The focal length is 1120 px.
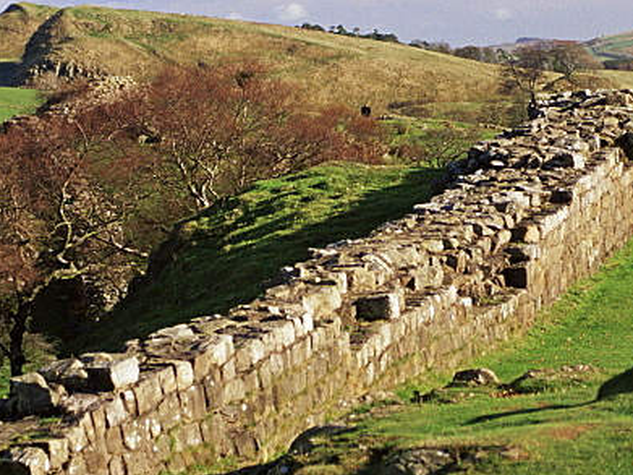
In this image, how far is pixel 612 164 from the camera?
2801 centimetres

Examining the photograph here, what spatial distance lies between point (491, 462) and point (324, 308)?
7.28 meters

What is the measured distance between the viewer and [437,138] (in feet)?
210

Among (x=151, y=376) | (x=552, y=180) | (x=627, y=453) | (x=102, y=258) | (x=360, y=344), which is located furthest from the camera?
(x=102, y=258)

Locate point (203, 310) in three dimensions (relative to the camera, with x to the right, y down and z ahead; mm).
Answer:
(-2120, 1390, 22406)

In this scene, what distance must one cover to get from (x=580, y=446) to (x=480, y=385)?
5.85m

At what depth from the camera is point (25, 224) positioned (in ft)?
141

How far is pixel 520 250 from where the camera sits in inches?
828

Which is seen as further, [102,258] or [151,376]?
[102,258]

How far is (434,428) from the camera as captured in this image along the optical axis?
12264 millimetres

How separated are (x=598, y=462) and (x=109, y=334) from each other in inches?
706

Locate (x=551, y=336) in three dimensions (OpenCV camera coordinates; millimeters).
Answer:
(4246, 1809, 20123)

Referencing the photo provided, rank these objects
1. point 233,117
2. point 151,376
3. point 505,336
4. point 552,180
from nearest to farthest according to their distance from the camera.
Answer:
point 151,376 → point 505,336 → point 552,180 → point 233,117

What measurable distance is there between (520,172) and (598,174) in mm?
1879

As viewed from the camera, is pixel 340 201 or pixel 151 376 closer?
pixel 151 376

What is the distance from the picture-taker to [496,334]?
19687 mm

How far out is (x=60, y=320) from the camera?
40.3m

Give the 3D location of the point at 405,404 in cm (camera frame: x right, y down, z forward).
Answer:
(119, 221, 1504)

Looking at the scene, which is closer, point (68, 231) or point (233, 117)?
point (68, 231)

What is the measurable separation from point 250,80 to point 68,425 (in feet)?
158

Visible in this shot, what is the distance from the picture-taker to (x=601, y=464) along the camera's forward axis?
9.42 metres

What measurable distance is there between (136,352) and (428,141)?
50.2 m

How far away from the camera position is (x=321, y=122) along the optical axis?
2232 inches
